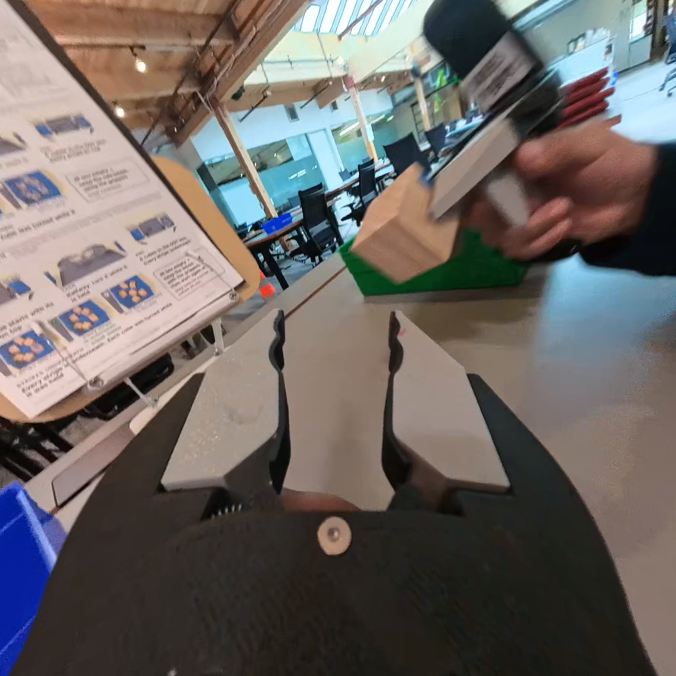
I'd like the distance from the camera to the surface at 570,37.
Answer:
The depth is 465 centimetres.
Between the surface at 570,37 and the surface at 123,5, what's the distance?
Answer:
They're about 652 centimetres apart.
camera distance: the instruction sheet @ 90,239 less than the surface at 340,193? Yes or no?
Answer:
yes
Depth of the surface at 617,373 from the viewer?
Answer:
I'd estimate 22 centimetres.
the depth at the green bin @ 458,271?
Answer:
Roughly 41 centimetres.
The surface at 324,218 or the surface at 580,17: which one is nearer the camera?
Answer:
Closer: the surface at 324,218
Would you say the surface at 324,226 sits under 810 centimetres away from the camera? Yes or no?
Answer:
yes
